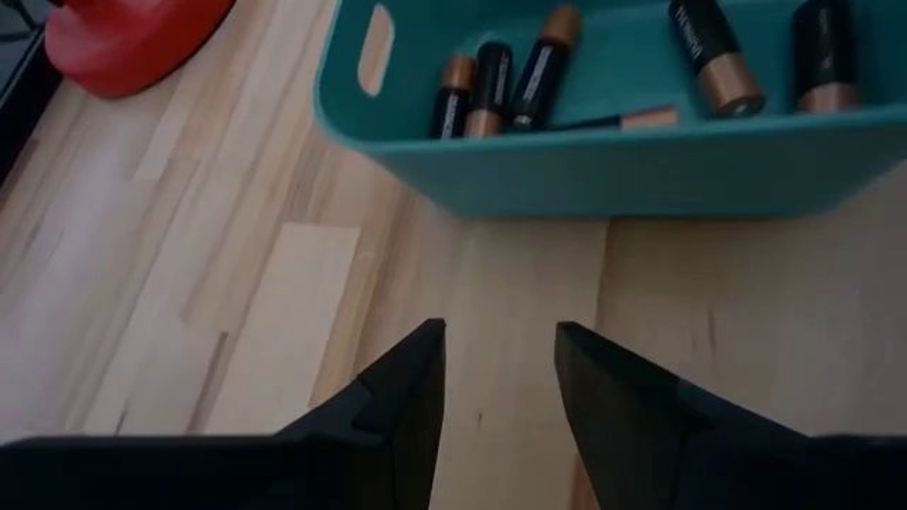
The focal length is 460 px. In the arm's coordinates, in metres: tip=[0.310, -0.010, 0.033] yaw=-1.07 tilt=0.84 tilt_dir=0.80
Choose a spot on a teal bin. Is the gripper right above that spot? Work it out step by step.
Teal bin: at (780, 163)
Where the gripper would land: (528, 372)
Offset right in the image ≈ 0.065 m
Offset up in the image ≈ 0.031 m
Image right, in the arm's axes = (cos(yaw), sin(yaw)) = (cos(-1.07), sin(-1.07)) = (0.480, -0.877)
Image up, in the arm's axes = (-sin(yaw), cos(yaw)) = (0.877, 0.480)
Move = offset right · image right + offset up · image up = 0.065 · (0.480, -0.877) + 0.031 · (0.877, 0.480) = (0.058, -0.042) m
Goal = tip + move = (0.310, -0.010) + (0.058, -0.042) = (0.368, -0.052) m
Length of the move = √(0.058² + (-0.042)²) = 0.072 m
Lined up (within 0.02 m)? 0.072 ≥ 0.02, so no
